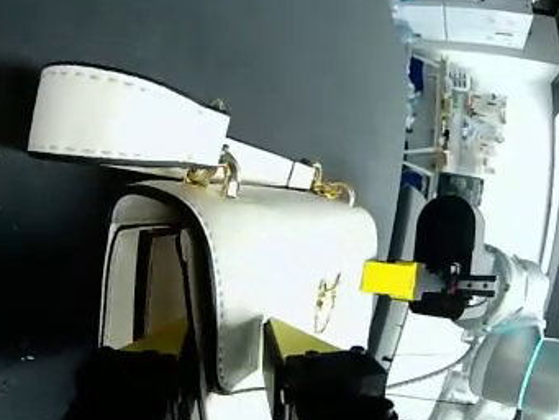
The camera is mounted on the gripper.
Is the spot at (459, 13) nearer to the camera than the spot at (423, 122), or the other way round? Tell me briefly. Should be the spot at (459, 13).
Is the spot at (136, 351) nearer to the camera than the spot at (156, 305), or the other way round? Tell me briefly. Should be the spot at (136, 351).
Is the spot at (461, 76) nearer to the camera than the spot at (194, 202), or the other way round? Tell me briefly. Should be the spot at (194, 202).
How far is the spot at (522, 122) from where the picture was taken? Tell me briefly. Estimated at 3.71 m.
